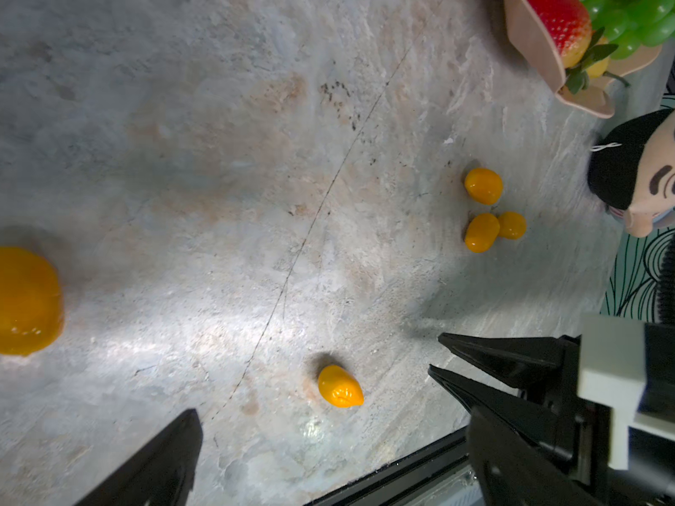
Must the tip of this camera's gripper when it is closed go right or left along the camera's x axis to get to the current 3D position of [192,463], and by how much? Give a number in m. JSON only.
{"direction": "left", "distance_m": 0.045}

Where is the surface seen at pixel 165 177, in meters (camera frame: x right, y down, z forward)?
(-0.082, -0.033, 0.135)

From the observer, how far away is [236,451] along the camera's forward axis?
0.183 m

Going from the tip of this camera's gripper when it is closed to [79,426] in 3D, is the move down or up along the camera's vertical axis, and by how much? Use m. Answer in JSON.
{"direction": "down", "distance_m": 0.026}

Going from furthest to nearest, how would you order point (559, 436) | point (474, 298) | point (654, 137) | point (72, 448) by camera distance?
point (654, 137), point (474, 298), point (559, 436), point (72, 448)

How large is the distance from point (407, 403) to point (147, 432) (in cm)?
21.5

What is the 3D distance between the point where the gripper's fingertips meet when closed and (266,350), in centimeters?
9.8

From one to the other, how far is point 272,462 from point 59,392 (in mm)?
135

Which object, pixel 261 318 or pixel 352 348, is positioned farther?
pixel 352 348

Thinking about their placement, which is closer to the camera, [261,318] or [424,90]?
[261,318]

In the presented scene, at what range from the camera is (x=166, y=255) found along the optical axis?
0.141 m

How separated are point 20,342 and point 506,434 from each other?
168 millimetres

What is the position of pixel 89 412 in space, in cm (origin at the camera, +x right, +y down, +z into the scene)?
(-12.1, 7.3, 13.6)

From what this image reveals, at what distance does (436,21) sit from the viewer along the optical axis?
203 millimetres

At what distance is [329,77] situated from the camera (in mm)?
169

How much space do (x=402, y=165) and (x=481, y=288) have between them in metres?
0.170

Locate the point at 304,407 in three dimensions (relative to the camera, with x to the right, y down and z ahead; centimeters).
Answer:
(-2.4, 10.6, 20.6)

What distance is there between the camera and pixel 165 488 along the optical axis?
74mm

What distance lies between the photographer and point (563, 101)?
8.53 inches

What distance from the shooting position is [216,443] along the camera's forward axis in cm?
17.5

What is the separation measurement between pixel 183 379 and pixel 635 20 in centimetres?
38.3

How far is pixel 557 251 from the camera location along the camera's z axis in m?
0.387

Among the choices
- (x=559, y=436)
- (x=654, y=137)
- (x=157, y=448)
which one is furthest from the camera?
(x=654, y=137)

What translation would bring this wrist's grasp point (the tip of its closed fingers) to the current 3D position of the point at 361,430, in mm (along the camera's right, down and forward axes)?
(21, 93, 150)

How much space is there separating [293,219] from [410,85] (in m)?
0.123

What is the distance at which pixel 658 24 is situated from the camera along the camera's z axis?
0.209 meters

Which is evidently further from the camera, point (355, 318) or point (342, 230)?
point (355, 318)
